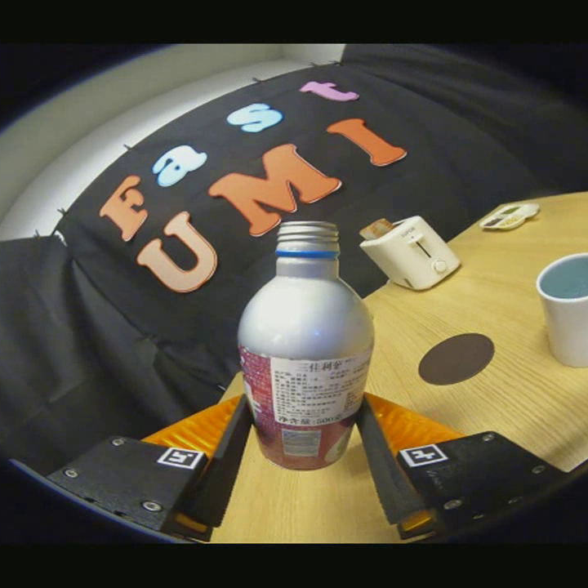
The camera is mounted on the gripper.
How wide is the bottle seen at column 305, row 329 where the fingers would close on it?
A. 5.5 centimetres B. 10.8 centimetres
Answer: A
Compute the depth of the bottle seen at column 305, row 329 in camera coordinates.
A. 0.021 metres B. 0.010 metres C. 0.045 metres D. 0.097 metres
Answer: D
